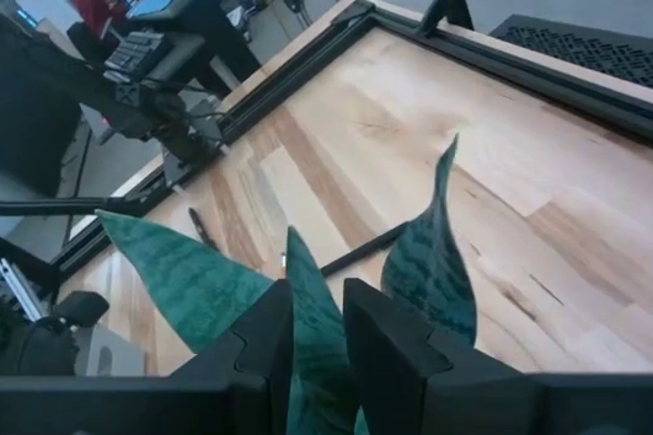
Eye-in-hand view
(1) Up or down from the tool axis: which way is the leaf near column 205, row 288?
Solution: down
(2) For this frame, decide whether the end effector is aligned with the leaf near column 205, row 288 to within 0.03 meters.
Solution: no
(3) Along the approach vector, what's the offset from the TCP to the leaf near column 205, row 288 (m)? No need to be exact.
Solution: 0.05
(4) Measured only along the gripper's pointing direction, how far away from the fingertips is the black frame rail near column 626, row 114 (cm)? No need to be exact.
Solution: 22
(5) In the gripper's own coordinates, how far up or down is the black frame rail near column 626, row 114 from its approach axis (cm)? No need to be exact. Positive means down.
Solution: -3
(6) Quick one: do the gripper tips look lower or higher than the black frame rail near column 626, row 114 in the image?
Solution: lower
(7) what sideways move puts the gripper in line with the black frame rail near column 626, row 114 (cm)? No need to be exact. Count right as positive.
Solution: +25
